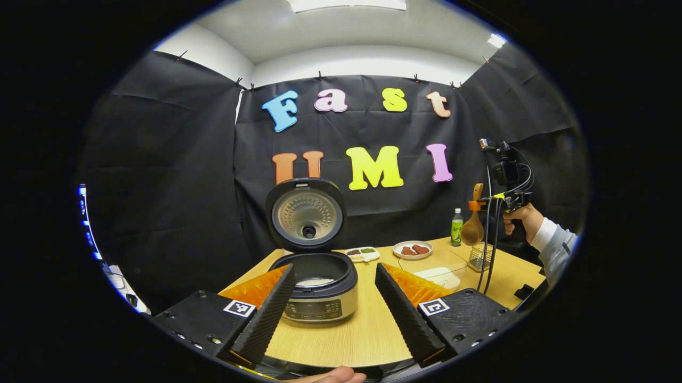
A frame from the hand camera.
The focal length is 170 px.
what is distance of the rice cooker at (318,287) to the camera The depth is 294 millimetres.
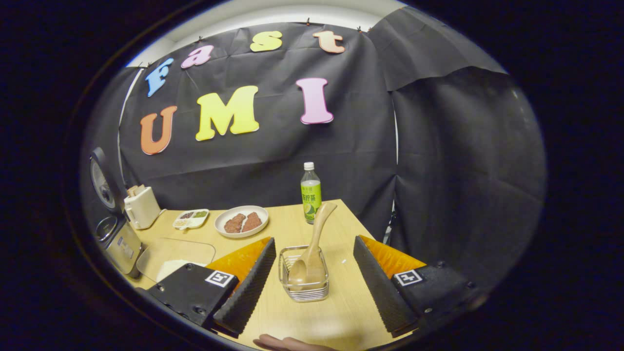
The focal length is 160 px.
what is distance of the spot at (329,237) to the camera The depth is 407 millimetres.
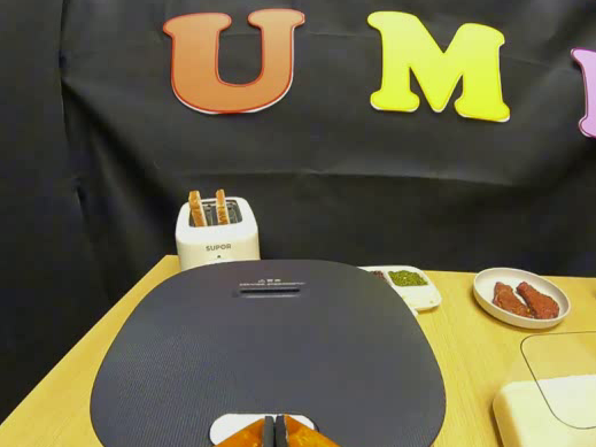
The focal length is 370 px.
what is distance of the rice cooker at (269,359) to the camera The depth is 182 millimetres.
